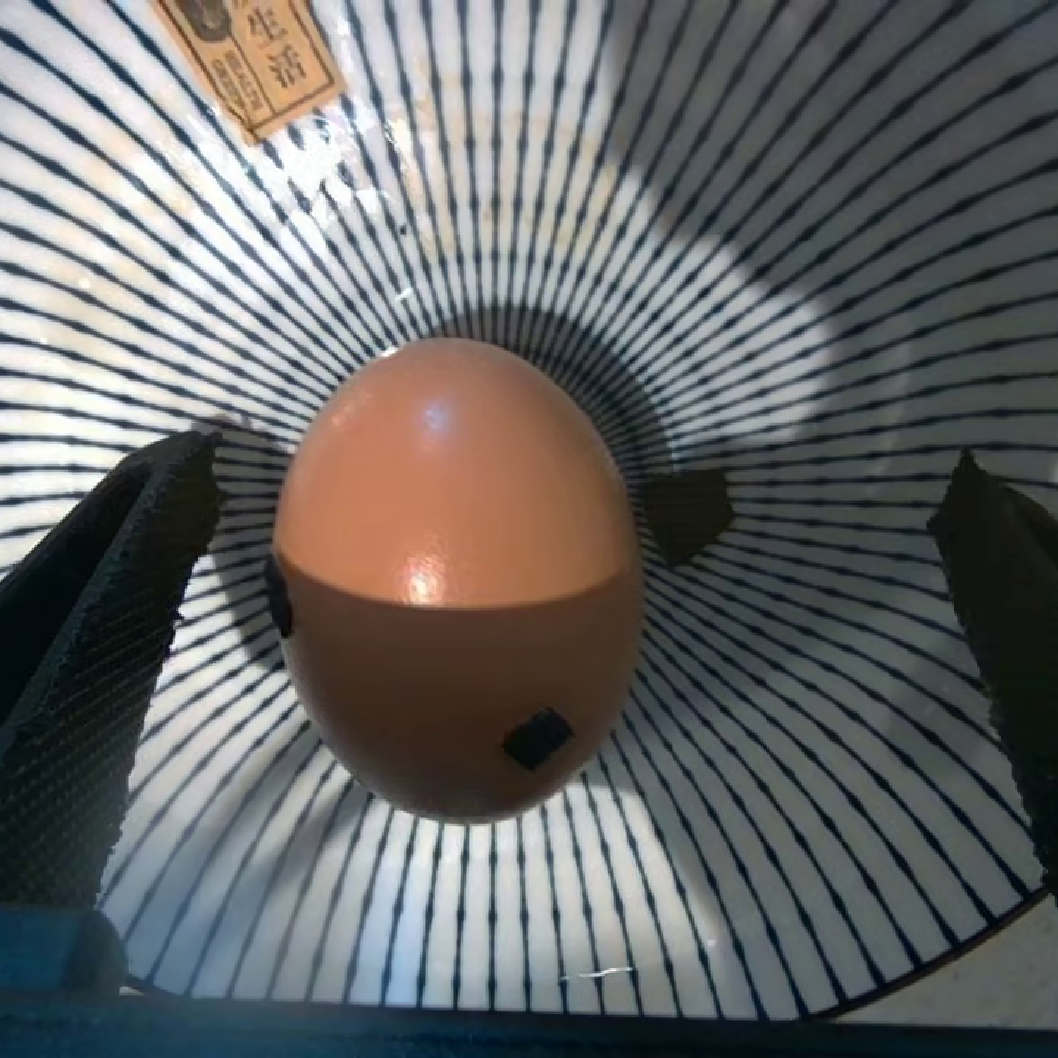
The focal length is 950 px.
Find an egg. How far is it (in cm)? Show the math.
Location: (454, 575)
Edges: (410, 345), (504, 816)
Size in pixels = sqrt((504 - 410)**2 + (816 - 345)**2) = 480 px
True size ~ 5.4 cm
Depth = focal length * true size / size in pixels = 950 * 5.4 / 480 = 10.7 cm
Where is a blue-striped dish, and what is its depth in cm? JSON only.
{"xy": [872, 237], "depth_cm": 11.8}
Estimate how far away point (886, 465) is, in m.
0.132
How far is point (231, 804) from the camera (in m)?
0.154
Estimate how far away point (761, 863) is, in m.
0.153
